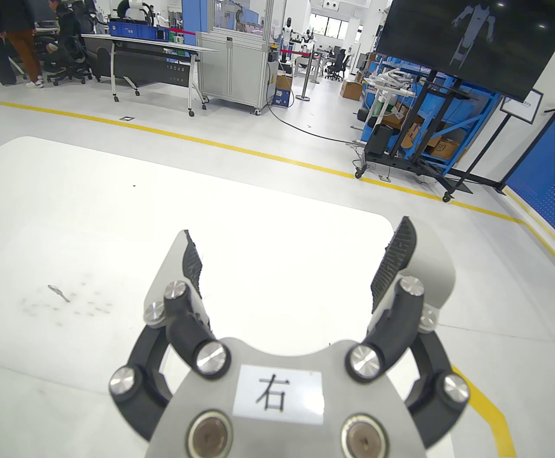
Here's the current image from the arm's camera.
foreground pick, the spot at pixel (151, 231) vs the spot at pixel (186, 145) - The spot at pixel (151, 231).
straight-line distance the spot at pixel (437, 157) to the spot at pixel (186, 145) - 3.0 m.
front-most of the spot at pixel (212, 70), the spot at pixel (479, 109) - The spot at pixel (479, 109).
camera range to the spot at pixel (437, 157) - 2.6 m.
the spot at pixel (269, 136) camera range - 2.5 m.
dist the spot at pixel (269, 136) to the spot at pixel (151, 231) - 2.4 m.
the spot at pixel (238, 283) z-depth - 0.3 m.
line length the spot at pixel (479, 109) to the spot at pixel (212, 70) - 3.4 m.
